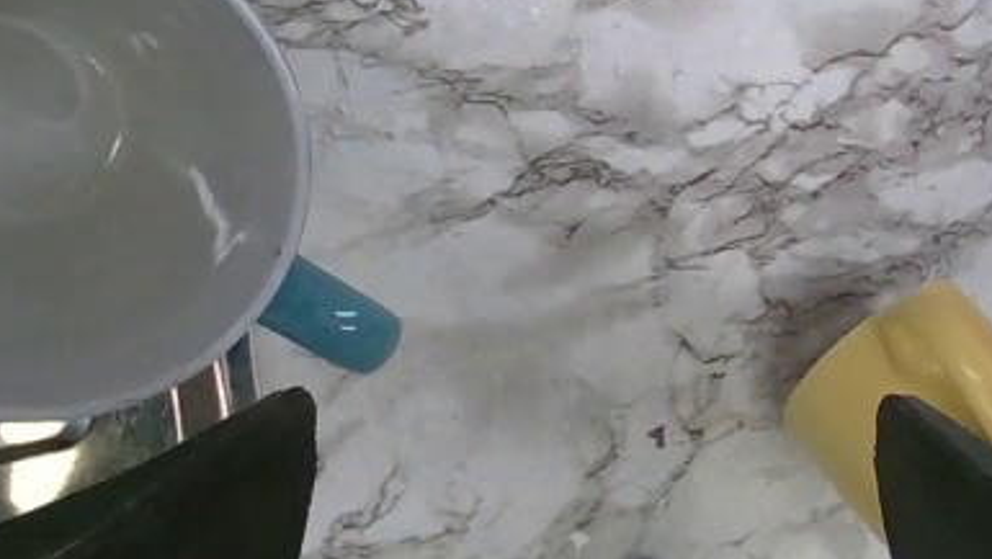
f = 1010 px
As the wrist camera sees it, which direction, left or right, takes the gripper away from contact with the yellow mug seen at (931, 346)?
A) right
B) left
B
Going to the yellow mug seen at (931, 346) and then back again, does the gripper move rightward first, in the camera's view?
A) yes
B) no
A
